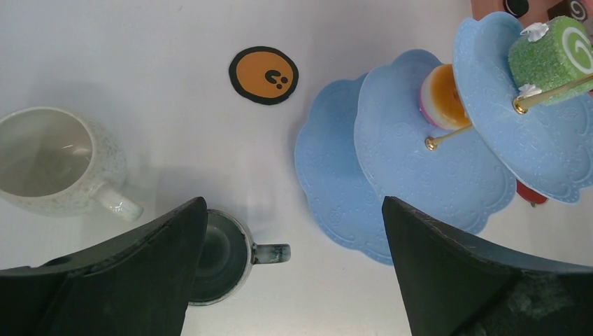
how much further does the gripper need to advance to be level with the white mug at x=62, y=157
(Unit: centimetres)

About 12.0 centimetres

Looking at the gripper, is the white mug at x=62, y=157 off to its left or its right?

Left

